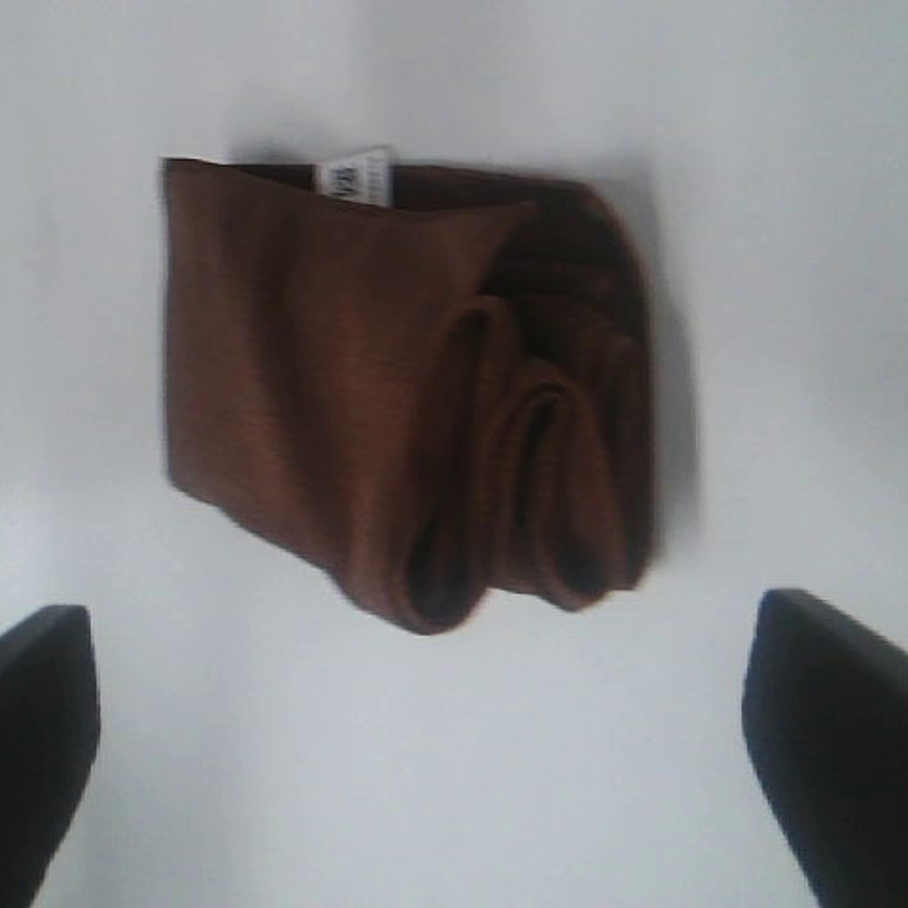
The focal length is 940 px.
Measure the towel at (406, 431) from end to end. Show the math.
Actual size: about 13.8 cm
Edges: (406, 167), (406, 628)
Apparent size = 628 - 167 = 461 px
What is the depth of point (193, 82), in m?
0.344
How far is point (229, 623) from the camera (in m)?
0.379
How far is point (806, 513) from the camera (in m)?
0.236
